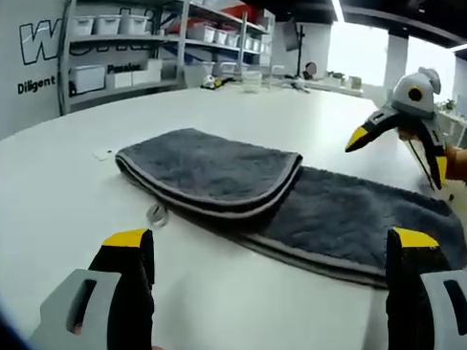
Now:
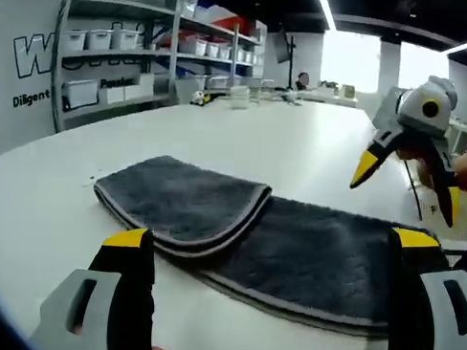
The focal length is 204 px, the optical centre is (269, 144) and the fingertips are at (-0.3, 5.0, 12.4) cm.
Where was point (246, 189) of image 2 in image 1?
[278, 157]
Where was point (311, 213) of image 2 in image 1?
[340, 181]
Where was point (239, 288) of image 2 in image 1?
[285, 248]
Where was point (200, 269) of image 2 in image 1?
[242, 232]
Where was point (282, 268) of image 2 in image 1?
[325, 227]
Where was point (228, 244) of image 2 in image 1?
[271, 204]
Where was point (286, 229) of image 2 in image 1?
[319, 193]
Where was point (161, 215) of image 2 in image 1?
[195, 181]
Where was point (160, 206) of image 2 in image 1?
[192, 172]
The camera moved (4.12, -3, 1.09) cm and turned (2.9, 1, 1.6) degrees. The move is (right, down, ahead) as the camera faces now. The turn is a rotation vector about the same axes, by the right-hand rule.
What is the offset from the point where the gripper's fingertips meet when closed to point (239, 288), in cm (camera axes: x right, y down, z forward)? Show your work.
Match in image 1: (285, 248)
Lens distortion: too large to triangulate
Depth by eye ≈ 15.0 cm
Right of the camera ≈ -2.7 cm
Down from the camera ≈ 13.2 cm
From the fingertips = (right, down, depth) - fingertips = (-2.7, 13.2, 15.0) - (-0.3, 5.0, 12.4) = (-2.4, 8.2, 2.6) cm
Between the fingers? no
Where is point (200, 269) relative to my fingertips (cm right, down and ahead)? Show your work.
Match in image 1: (242, 232)
Lens distortion: too large to triangulate
Depth by eye ≈ 16.5 cm
Right of the camera ≈ -6.8 cm
Down from the camera ≈ 12.4 cm
From the fingertips = (right, down, depth) - fingertips = (-6.8, 12.4, 16.5) - (-0.3, 5.0, 12.4) = (-6.5, 7.4, 4.1) cm
Between the fingers? no
